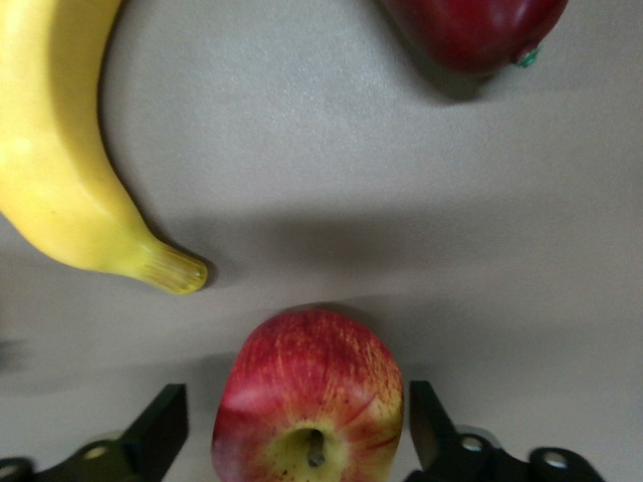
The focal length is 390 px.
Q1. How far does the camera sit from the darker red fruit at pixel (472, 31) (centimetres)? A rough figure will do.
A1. 11

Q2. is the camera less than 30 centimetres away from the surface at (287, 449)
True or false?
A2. true

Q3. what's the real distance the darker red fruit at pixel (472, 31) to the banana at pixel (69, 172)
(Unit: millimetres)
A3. 138

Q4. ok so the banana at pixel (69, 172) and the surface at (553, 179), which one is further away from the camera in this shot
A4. surface at (553, 179)

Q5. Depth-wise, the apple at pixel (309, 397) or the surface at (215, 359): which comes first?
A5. apple at pixel (309, 397)

